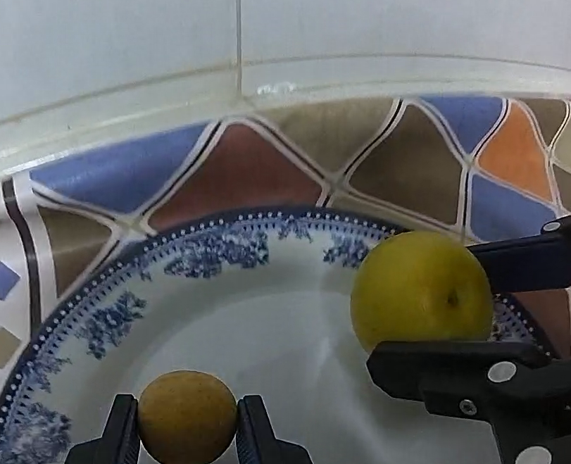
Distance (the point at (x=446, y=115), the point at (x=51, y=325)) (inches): 9.6
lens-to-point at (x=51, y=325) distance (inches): 5.5
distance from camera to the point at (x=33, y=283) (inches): 6.6
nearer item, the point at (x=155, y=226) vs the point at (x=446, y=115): point at (x=155, y=226)
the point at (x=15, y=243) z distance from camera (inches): 6.6
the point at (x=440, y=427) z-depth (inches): 5.5
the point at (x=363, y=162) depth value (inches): 9.4
